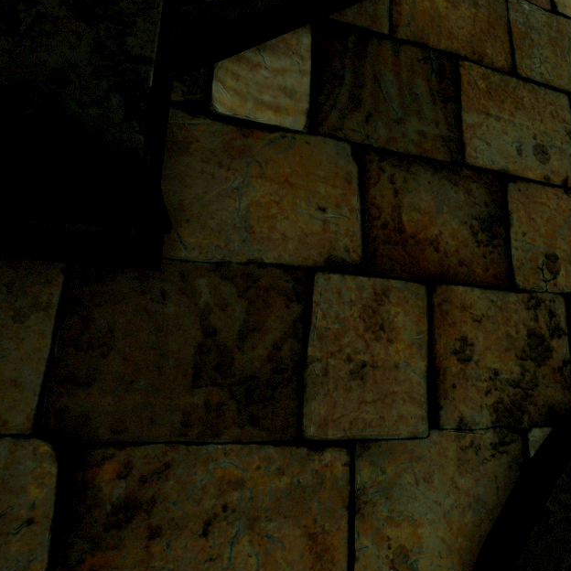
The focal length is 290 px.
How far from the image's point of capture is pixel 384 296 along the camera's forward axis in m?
1.33

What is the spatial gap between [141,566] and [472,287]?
5.70ft

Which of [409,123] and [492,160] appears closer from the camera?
[409,123]

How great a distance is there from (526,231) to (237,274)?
5.28ft

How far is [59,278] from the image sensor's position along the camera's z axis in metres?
1.01

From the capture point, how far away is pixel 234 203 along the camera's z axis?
3.99 ft

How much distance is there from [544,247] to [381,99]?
1.22 metres

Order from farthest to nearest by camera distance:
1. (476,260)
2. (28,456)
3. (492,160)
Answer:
(492,160) → (476,260) → (28,456)

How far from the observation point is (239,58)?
133cm

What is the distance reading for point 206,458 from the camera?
1045 millimetres

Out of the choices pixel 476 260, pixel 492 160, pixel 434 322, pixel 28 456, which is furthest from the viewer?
pixel 492 160

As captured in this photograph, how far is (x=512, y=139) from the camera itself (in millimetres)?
1708

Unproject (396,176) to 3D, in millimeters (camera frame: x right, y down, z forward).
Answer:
(551, -545, 1451)

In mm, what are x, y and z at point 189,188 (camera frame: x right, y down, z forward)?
(-387, -391, 1178)

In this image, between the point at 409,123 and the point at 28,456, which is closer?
the point at 28,456

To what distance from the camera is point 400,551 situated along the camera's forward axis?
1169 millimetres

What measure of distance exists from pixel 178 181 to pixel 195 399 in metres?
0.84

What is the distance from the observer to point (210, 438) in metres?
1.06

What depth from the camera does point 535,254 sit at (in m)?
1.61

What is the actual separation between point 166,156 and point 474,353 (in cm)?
164

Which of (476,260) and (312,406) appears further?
(476,260)

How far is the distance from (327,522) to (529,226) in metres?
1.79

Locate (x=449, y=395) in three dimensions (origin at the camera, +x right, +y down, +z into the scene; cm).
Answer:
(74, 50, 133)
